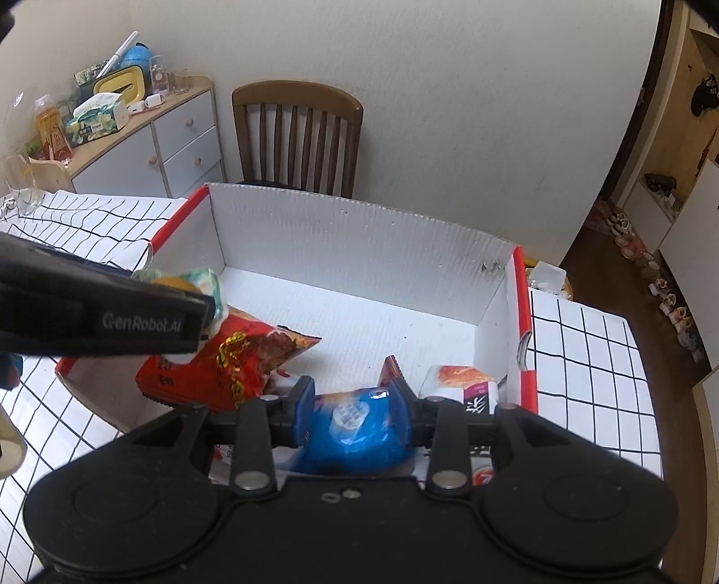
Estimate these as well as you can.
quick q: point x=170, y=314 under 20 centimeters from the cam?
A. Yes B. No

A. Yes

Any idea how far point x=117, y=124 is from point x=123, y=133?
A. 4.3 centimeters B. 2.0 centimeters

A. 4.3 centimeters

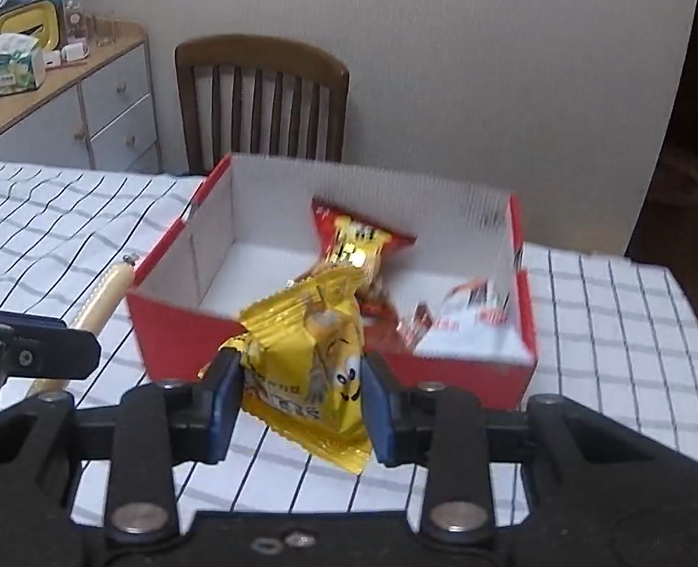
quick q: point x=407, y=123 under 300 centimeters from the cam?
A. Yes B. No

A. Yes

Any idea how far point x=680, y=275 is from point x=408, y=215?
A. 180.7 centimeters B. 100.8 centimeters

A. 180.7 centimeters

